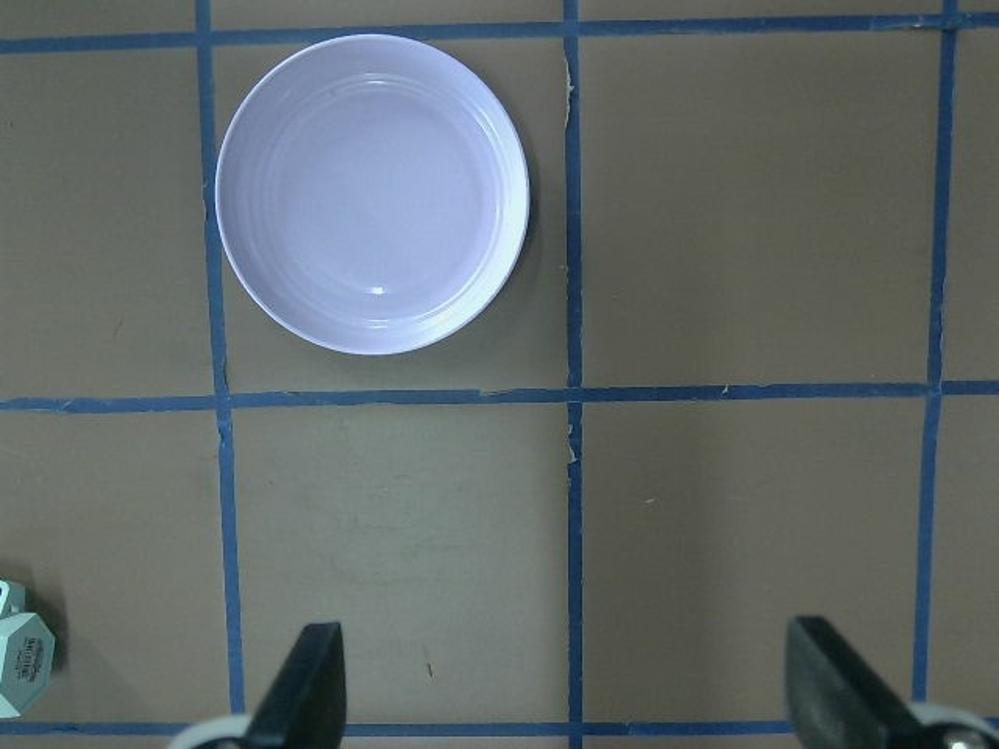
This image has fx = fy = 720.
Tell me the horizontal and vertical moves to align the end effector with the plate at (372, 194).
a) left: 10 centimetres; up: 14 centimetres
b) right: 10 centimetres; down: 14 centimetres
c) right: 10 centimetres; up: 14 centimetres
d) left: 10 centimetres; down: 14 centimetres
a) left: 10 centimetres; up: 14 centimetres
Measured only along the gripper's pointing direction, how far away from the fingertips is the plate?
a) 4 centimetres
b) 16 centimetres
c) 34 centimetres
d) 8 centimetres
c) 34 centimetres
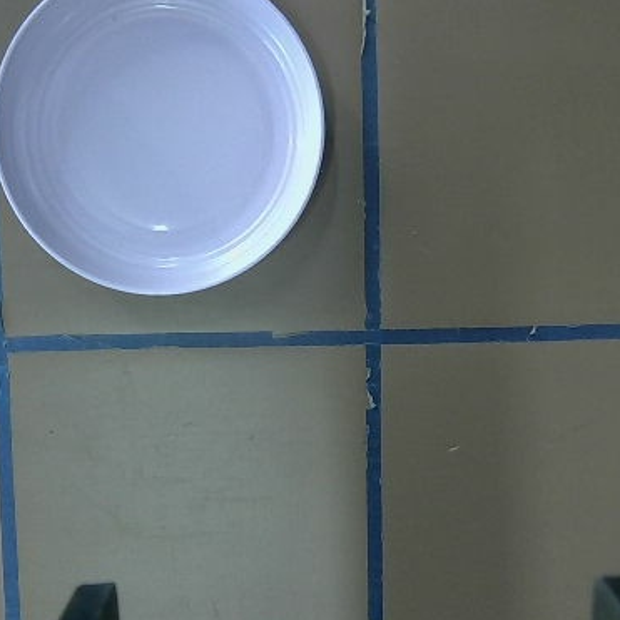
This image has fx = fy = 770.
Tell me the horizontal and vertical moves to align the end effector with the plate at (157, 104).
a) right: 10 centimetres; down: 16 centimetres
b) right: 10 centimetres; up: 16 centimetres
c) left: 10 centimetres; down: 16 centimetres
d) left: 10 centimetres; up: 16 centimetres
d) left: 10 centimetres; up: 16 centimetres
Measured only along the gripper's pointing direction, how far away from the fingertips is the plate?
a) 18 centimetres
b) 35 centimetres
b) 35 centimetres
